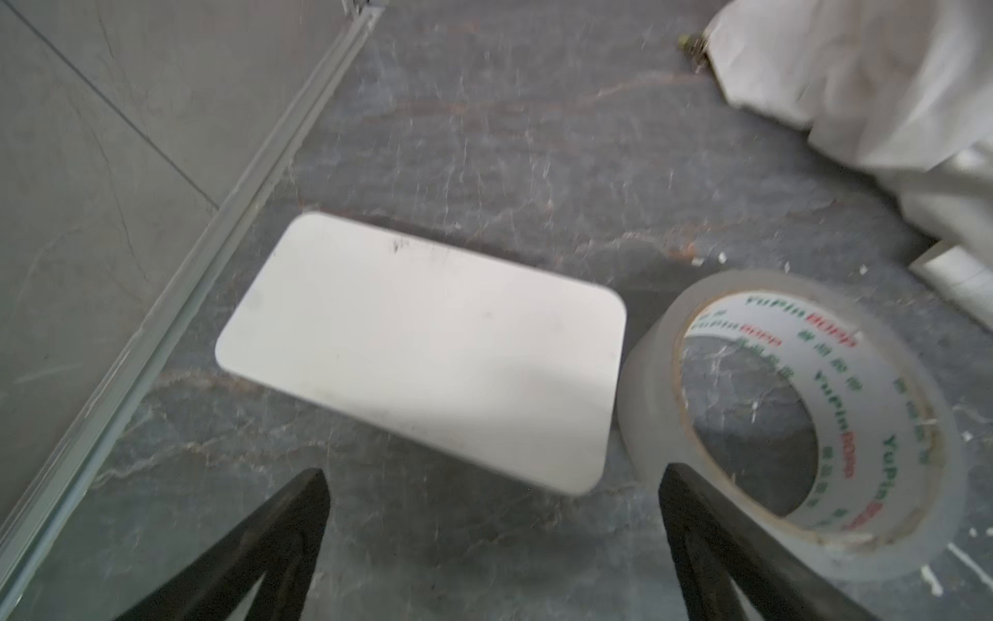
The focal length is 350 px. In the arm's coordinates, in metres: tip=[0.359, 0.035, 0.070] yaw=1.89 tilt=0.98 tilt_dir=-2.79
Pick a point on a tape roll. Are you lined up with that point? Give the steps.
Tape roll: pixel (874, 520)
Going straight down, the gripper lands at: (499, 503)
Offset right in the picture ≈ 0.117 m
Offset up in the picture ≈ -0.006 m
Picture right, in the arm's axes = (cos(yaw), sin(yaw)) = (cos(1.89), sin(1.89)) = (-0.314, 0.949)
Picture up, in the arm's axes = (-sin(yaw), cos(yaw)) = (-0.949, -0.314)
Move = offset right × picture right + offset up × picture up = 0.117 × (-0.314, 0.949) + (-0.006) × (-0.949, -0.314) = (-0.031, 0.113) m
Target = tip + move = (0.359, 0.035) + (-0.031, 0.113) = (0.328, 0.148) m
Length of the move = √((-0.031)² + 0.113²) = 0.117 m
Lined up (within 0.02 m)? 0.117 ≥ 0.02, so no
